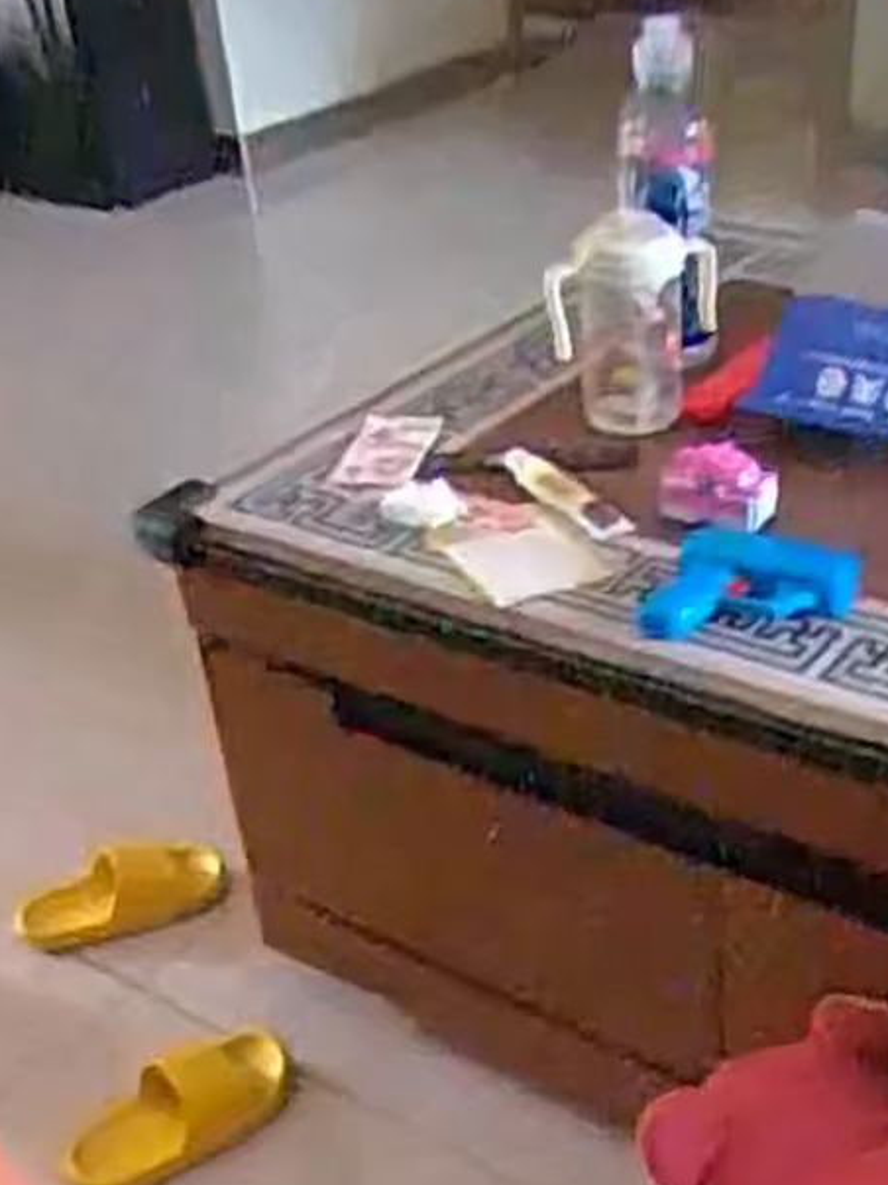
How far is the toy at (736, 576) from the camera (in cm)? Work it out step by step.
Edge pixels: (641, 599), (861, 570)
Physical size ≈ 12.6 cm
Size in the image = √((861 − 641)² + (599 − 570)²) = 222 px
Focal length ≈ 1550 px
Depth = focal length × physical size / size in the image = 1550 × 12.6 / 222 = 88.0 cm
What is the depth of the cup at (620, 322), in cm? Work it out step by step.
Edge pixels: (628, 207), (628, 438)
Physical size ≈ 15.6 cm
Size in the image = 438 − 207 = 231 px
Depth = focal length × physical size / size in the image = 1550 × 15.6 / 231 = 104.7 cm
